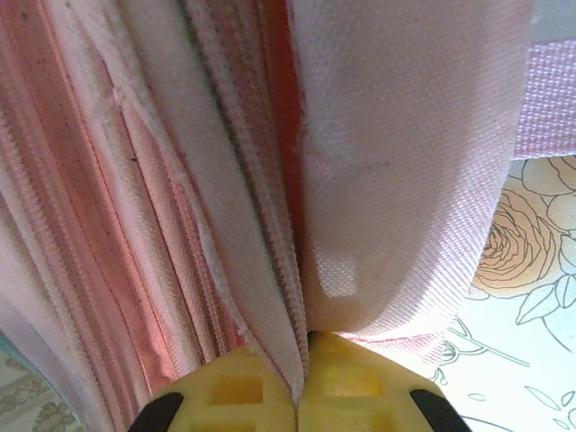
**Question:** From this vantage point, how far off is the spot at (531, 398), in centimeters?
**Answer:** ~12.0 cm

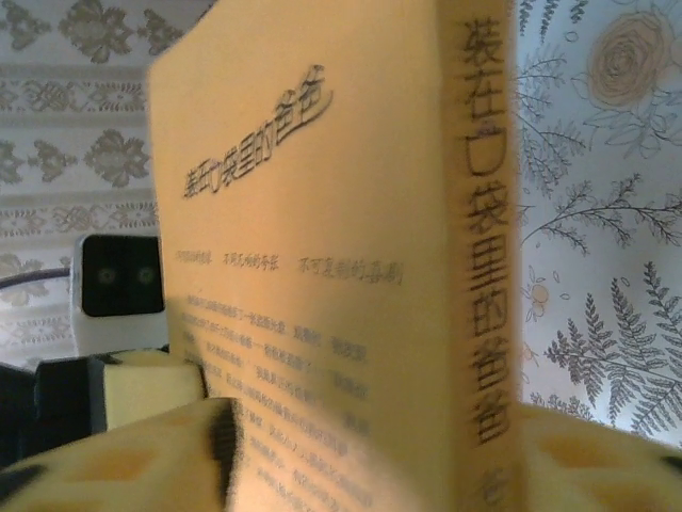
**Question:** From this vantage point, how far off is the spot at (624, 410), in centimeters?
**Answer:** ~20.5 cm

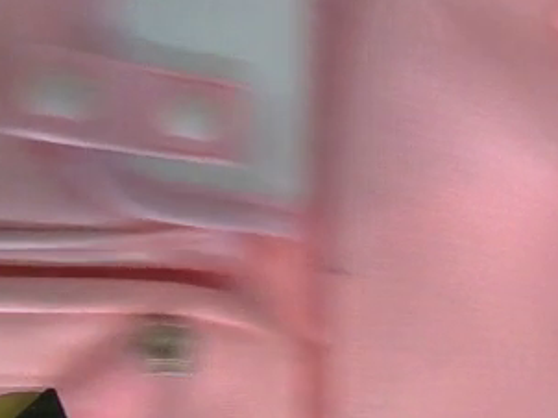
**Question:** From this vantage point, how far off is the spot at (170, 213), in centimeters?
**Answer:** ~18.7 cm

